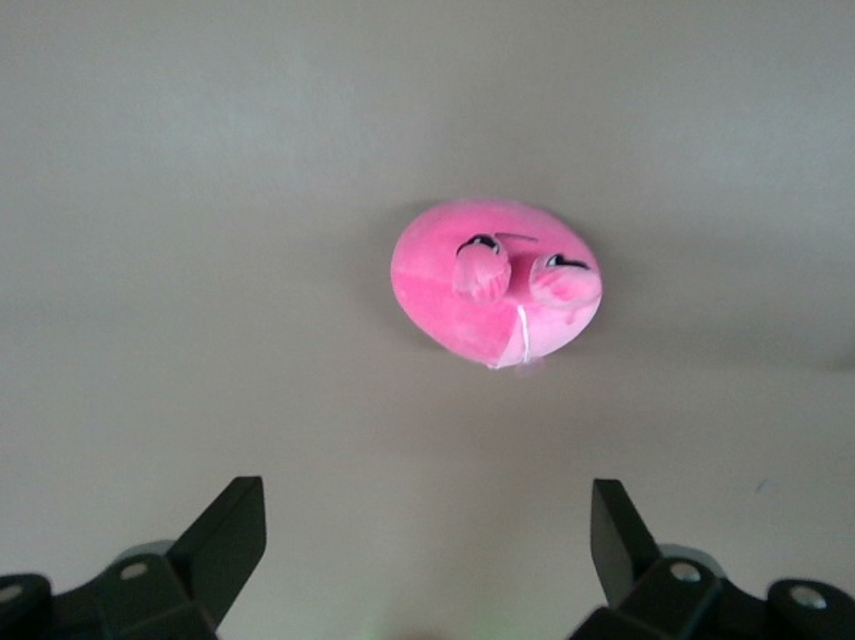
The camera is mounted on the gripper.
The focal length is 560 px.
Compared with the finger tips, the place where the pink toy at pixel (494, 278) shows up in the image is higher.
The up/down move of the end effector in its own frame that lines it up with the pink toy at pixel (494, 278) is 5.9 cm up.
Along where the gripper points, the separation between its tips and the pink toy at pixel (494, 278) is 23.4 cm.
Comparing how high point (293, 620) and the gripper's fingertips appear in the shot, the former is lower.
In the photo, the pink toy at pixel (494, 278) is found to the right of the gripper.
